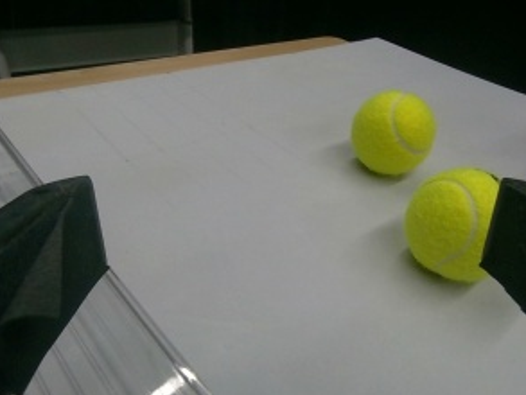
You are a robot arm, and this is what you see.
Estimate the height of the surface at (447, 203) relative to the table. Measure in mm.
Relative to the table, the height of the surface at (447, 203) is 54 mm.
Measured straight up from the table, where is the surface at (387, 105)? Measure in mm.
Relative to the table, the height of the surface at (387, 105) is 60 mm.
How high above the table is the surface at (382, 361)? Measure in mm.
Relative to the table, the height of the surface at (382, 361) is 0 mm.
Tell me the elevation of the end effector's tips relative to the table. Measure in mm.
The fingertips are 106 mm off the table.
